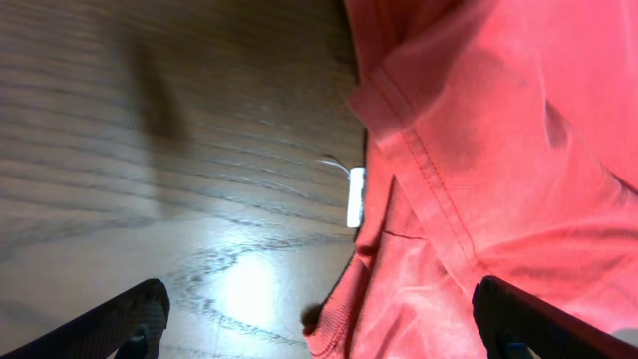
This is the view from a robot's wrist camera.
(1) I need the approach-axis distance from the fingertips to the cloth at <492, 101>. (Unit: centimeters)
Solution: 7.7
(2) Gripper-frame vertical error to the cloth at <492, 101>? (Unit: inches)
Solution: 1.6 up
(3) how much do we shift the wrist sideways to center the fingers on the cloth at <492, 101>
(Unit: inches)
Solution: 3.1 right
